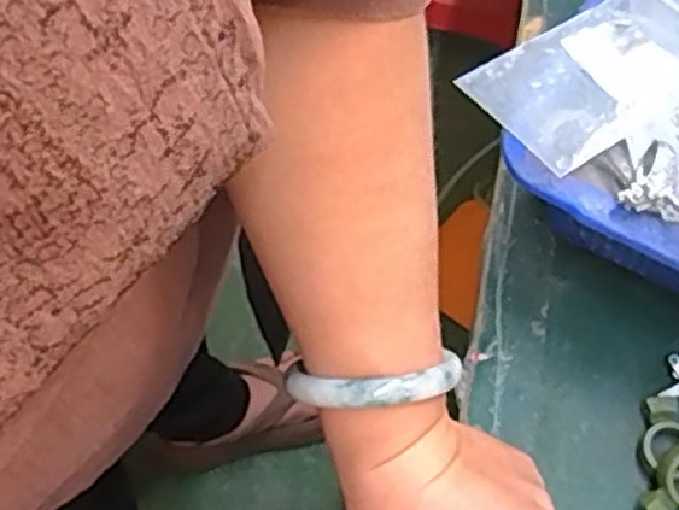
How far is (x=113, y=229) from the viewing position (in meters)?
0.182

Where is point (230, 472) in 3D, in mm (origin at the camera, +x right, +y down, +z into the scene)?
(-133, 269, 1132)

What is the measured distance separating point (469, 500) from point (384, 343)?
2.68 inches

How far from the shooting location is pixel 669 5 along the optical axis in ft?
1.330

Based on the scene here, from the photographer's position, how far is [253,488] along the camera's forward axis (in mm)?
1120

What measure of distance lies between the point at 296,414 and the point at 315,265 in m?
0.789

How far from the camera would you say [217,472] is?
44.56 inches

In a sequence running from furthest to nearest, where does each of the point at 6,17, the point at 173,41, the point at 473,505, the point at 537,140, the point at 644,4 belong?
the point at 644,4 → the point at 537,140 → the point at 473,505 → the point at 173,41 → the point at 6,17

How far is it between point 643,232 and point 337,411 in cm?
14.7

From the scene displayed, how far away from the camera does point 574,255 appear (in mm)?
452

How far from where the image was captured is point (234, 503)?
1115 millimetres

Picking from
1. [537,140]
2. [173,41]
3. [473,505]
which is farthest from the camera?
[537,140]

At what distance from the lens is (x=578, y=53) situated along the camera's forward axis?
1.329ft

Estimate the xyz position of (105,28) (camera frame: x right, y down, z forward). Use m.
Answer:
(-0.041, -0.040, 0.157)

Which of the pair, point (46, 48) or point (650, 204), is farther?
point (650, 204)

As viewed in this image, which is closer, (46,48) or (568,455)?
(46,48)

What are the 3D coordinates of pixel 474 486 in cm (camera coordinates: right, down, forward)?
(5.0, 8.6, 33.0)

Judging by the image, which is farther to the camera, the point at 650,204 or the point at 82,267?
the point at 650,204

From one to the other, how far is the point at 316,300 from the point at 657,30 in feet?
0.721

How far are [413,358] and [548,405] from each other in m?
0.120

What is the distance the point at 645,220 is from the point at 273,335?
0.279m

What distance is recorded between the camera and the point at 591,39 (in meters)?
0.407

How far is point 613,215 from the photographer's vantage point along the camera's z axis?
0.363 meters
